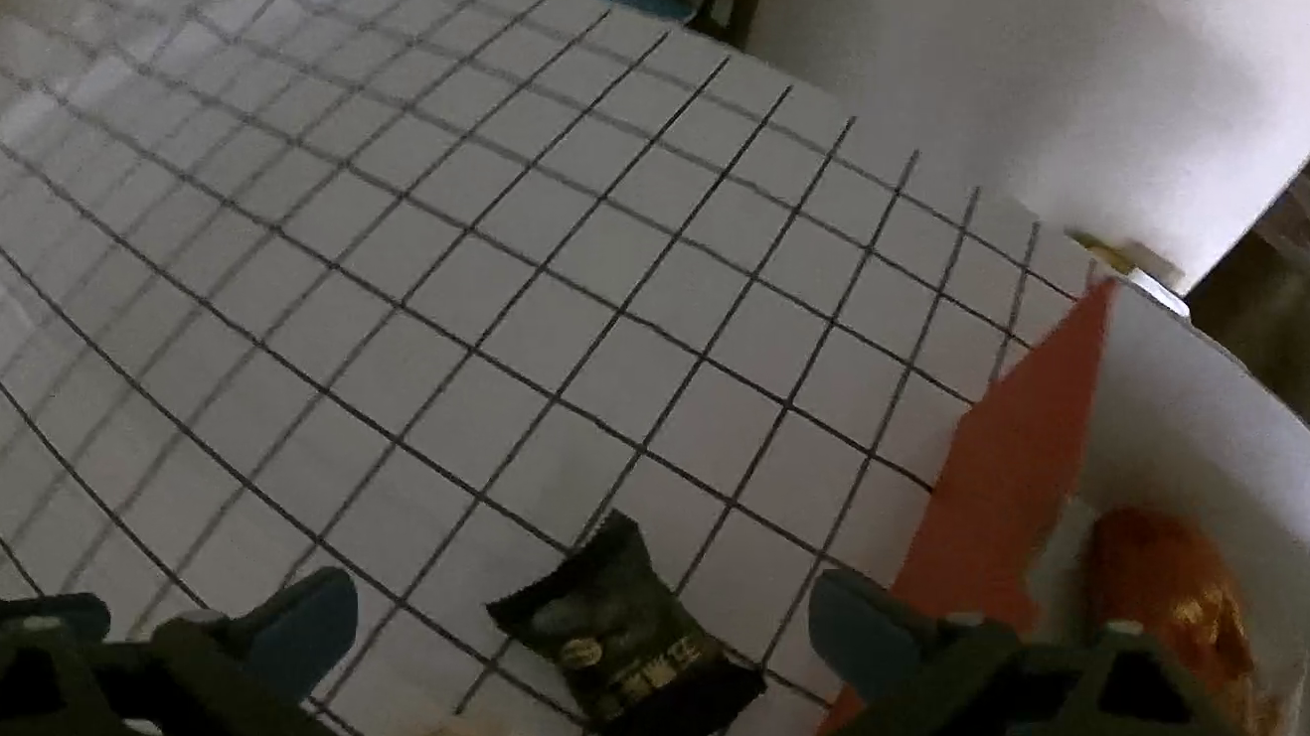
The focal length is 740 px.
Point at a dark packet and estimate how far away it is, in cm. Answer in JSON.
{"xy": [654, 683], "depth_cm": 20.9}
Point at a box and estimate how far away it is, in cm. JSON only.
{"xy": [1124, 410], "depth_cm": 21.6}
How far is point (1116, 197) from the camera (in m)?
0.86
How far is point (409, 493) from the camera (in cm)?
25.9
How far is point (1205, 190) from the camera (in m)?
0.74
